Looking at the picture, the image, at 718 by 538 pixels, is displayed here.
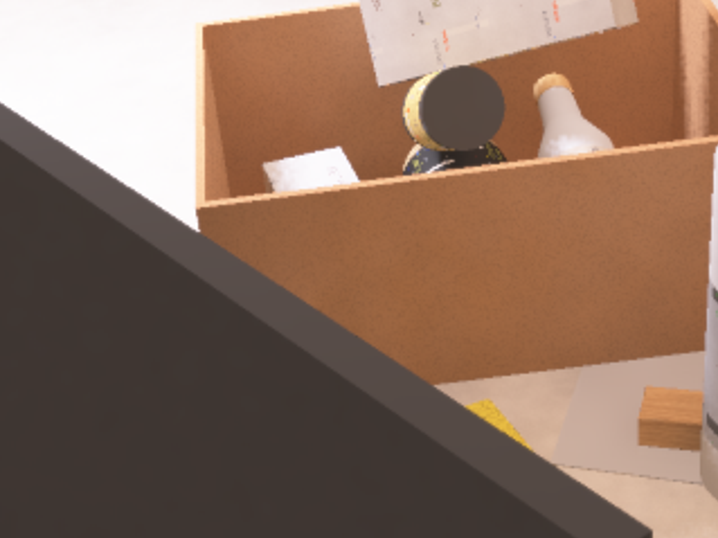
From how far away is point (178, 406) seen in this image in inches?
28.51

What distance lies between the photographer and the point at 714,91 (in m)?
1.22

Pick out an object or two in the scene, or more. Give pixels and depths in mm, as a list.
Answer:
- block (671, 419): 1032 mm

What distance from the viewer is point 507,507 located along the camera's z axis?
1.710 feet

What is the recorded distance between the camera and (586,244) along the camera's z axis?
3.523ft

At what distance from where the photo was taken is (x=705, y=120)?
4.108 feet

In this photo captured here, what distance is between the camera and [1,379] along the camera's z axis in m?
0.94

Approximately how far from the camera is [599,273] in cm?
108.8

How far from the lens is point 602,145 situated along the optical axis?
118.9 centimetres
